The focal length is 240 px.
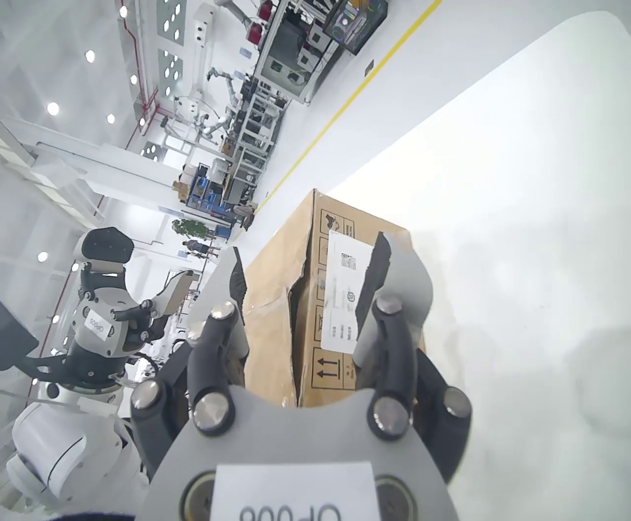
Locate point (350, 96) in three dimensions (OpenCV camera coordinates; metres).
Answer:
(0.354, -1.400, 2.174)

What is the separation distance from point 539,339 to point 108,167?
25.430 ft

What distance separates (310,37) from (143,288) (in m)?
7.944

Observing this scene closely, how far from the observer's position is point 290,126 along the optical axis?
397.0cm

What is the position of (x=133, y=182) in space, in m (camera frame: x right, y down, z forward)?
(-4.460, -1.618, 5.758)

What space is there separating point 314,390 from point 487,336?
0.168 m

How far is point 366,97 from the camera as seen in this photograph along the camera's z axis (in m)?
1.897

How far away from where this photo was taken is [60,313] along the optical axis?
6.136m

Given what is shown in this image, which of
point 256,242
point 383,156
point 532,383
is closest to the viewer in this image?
point 532,383

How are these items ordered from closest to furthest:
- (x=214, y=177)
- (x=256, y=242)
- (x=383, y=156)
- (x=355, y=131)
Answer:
1. (x=383, y=156)
2. (x=355, y=131)
3. (x=256, y=242)
4. (x=214, y=177)

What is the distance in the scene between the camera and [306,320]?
22.0 cm

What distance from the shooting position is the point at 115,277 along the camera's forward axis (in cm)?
27.6

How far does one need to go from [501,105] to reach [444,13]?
5.668 feet

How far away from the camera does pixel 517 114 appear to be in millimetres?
241

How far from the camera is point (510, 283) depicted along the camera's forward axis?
0.689ft

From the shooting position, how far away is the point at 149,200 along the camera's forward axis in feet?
19.125

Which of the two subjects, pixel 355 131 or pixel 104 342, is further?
pixel 355 131

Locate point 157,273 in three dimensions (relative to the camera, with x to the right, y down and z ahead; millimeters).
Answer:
(-4995, 835, 7495)

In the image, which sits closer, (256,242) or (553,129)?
(553,129)

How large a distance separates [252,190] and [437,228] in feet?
17.438

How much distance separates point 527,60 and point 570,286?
0.255 m

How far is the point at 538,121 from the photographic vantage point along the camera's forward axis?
221mm

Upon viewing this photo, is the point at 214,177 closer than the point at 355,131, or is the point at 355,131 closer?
the point at 355,131
